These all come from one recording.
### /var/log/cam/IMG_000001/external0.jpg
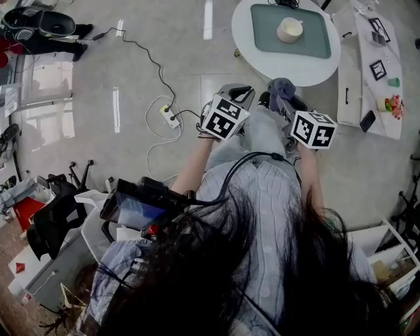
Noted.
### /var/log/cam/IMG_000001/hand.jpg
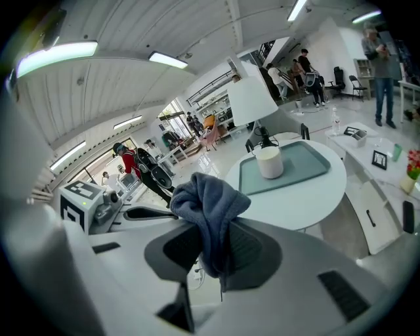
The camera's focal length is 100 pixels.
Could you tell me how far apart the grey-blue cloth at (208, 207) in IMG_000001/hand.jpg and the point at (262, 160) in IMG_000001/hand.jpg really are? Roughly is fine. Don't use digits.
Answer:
twenty-seven centimetres
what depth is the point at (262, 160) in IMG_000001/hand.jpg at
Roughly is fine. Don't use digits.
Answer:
thirty centimetres
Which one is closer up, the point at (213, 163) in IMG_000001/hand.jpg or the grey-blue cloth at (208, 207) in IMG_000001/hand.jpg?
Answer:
the grey-blue cloth at (208, 207) in IMG_000001/hand.jpg
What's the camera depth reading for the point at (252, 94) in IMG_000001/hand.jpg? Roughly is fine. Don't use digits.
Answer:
thirty-one centimetres
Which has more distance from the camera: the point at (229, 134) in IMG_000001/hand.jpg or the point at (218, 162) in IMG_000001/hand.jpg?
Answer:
the point at (229, 134) in IMG_000001/hand.jpg
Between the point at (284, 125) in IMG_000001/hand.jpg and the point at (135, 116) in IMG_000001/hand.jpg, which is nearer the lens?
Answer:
the point at (284, 125) in IMG_000001/hand.jpg
